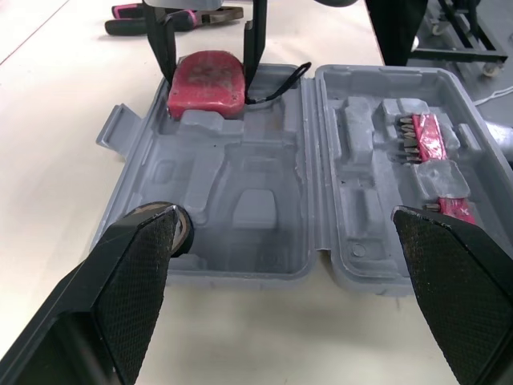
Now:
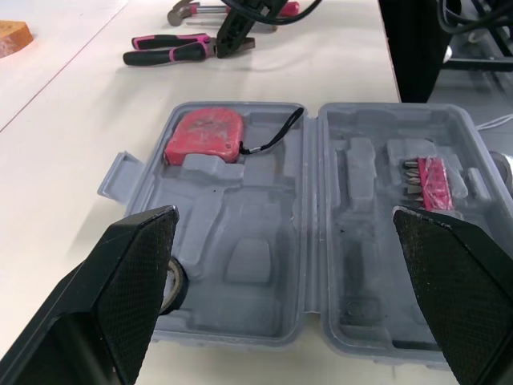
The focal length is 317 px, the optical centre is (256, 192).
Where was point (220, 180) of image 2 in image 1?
[220, 135]
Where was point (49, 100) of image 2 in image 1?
[28, 62]
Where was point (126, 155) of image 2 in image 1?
[123, 107]
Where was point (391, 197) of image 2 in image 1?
[388, 151]
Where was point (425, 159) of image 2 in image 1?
[419, 115]
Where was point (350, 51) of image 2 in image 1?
[340, 23]
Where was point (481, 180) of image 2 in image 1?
[471, 133]
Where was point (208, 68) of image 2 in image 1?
[195, 37]
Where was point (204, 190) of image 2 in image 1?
[205, 145]
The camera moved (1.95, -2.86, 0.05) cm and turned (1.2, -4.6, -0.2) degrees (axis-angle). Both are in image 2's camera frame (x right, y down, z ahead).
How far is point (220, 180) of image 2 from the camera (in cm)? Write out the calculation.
Match in image 1: (220, 135)
Lens distortion: small
Without the rotation = (220, 135) rotated by (-1.2, 4.6, 0.2) degrees = (246, 142)
Shift in y = 142 - 180 = -38 px
Pixels from centre = 142 - 192 = -50 px
Depth = (focal length * move down - pixels from centre * move ahead) / shift = (317 * (-2.86) - (-50) * 0.05) / (-38) = (-906.62 - (-2.5)) / (-38) = -904.12 / (-38) = 23.8 cm
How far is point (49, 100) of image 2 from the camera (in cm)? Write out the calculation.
Match in image 1: (28, 62)
Lens distortion: small
Without the rotation = (28, 62) rotated by (-1.2, 4.6, 0.2) degrees = (67, 75)
Shift in y = 75 - 100 = -25 px
Pixels from centre = 75 - 192 = -117 px
Depth = (focal length * move down - pixels from centre * move ahead) / shift = (317 * (-2.86) - (-117) * 0.05) / (-25) = (-906.62 - (-5.85)) / (-25) = -900.77 / (-25) = 36.0 cm
